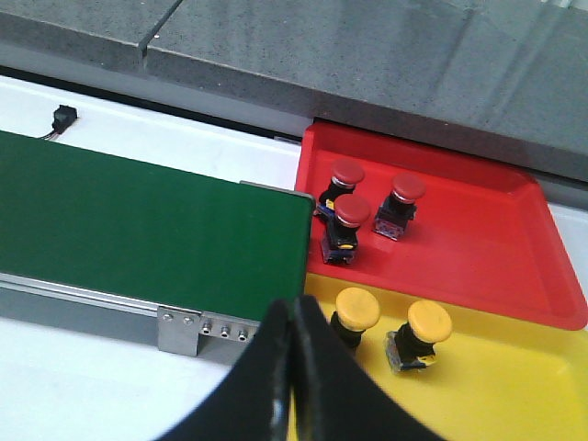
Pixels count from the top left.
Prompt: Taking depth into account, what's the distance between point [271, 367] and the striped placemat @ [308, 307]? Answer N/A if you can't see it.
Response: N/A

Prompt: Out of point [379, 323] and point [265, 106], which is closer in?
Response: Going with point [379, 323].

Prompt: Please tell me the depth of the red tray @ [478, 239] as seen from the camera. Answer N/A if you can't see it.
Response: Its depth is about 564 mm.

